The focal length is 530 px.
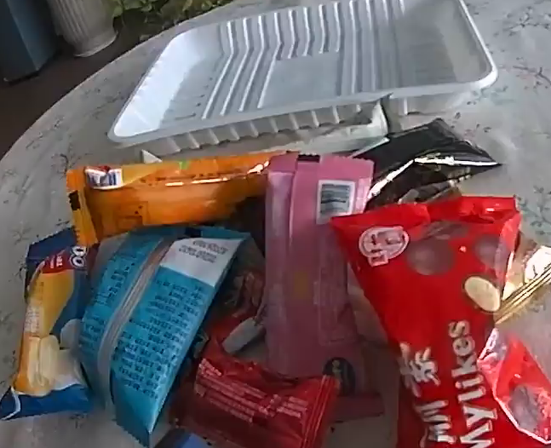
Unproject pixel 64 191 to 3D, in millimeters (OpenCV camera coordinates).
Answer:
(-179, -30, 413)

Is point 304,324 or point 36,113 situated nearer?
point 304,324

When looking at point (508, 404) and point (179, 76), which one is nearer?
point (508, 404)

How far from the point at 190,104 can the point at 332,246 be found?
27.5 centimetres

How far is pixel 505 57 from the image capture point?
1.230ft

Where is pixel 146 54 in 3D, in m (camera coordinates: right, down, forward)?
(-0.163, -0.202, 0.594)

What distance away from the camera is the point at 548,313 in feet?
0.662

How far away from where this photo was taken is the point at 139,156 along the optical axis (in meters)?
0.399

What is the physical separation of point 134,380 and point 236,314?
55mm

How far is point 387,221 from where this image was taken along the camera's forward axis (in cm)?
19.8

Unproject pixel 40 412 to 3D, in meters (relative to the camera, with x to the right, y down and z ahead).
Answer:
(-0.122, 0.086, 0.230)

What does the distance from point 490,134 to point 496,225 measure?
14.2 centimetres

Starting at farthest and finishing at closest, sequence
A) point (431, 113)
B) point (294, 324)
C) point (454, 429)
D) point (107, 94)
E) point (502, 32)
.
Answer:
1. point (107, 94)
2. point (502, 32)
3. point (431, 113)
4. point (294, 324)
5. point (454, 429)

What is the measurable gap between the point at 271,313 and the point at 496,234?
0.095 m

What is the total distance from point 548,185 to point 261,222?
158mm

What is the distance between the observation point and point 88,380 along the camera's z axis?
0.232 metres

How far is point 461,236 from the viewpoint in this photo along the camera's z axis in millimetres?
182

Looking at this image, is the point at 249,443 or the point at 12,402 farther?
the point at 12,402

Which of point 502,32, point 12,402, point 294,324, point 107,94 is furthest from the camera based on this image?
point 107,94

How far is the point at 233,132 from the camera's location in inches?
14.04

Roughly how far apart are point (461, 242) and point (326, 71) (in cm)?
27.4

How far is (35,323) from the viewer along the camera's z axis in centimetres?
25.2

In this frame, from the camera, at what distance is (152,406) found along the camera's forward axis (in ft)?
0.669
